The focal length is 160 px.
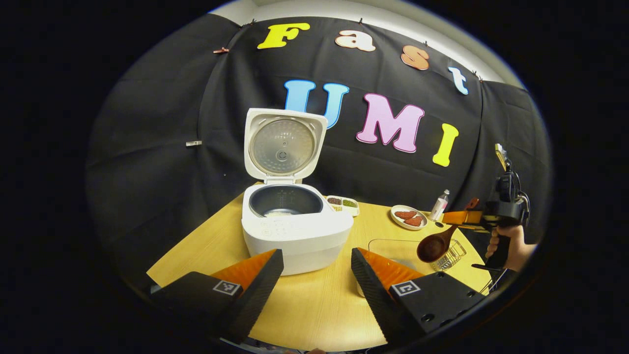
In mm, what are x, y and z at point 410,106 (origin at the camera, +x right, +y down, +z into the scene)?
(505, -441, 631)

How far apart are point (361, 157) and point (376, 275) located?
2.437ft

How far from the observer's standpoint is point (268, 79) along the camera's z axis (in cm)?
66.5

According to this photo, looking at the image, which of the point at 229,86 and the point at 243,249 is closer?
the point at 243,249

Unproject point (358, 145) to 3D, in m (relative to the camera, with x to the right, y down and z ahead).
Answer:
(0.223, -0.196, 0.756)

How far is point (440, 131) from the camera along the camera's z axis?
0.65 metres

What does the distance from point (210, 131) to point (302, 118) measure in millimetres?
664

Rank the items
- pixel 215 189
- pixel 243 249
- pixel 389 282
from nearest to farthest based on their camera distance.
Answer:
pixel 389 282, pixel 243 249, pixel 215 189

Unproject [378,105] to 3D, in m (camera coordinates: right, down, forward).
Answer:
(0.319, -0.426, 0.665)

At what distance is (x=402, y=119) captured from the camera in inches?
26.26

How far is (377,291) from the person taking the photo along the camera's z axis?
6.9cm

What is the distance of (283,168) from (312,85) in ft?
1.78

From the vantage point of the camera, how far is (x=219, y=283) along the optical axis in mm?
63

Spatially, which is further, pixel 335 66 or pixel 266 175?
pixel 335 66

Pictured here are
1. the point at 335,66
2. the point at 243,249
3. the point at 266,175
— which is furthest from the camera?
the point at 335,66

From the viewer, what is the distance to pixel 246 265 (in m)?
0.10

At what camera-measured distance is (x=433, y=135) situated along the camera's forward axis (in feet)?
2.19

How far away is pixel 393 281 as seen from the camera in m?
0.07

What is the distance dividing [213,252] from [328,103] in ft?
2.75

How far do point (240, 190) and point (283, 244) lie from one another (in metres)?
0.78

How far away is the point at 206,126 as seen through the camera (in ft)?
2.32

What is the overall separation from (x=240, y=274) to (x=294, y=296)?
0.907ft

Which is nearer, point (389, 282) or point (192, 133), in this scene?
point (389, 282)
